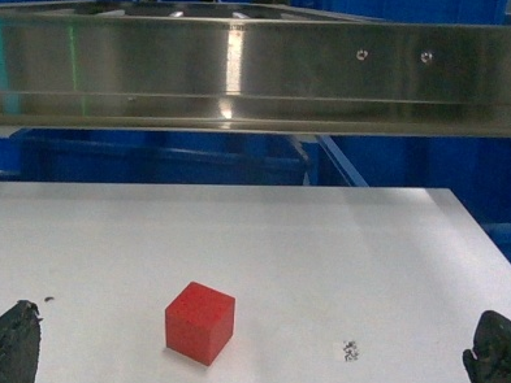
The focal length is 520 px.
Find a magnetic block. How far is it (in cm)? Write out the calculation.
Position in the image: (200, 323)
Endpoints: (184, 355), (214, 288)
Span in the image = sqrt((214 - 184)**2 + (355 - 288)**2) = 73 px
Real span ~ 4.8 cm
Distance = focal length * real span / span in the image = 520 * 4.8 / 73 = 34.2 cm
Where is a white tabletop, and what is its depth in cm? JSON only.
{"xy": [108, 260], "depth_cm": 44.2}
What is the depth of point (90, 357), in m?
0.35
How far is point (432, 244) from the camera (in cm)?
47.7
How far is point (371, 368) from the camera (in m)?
0.34
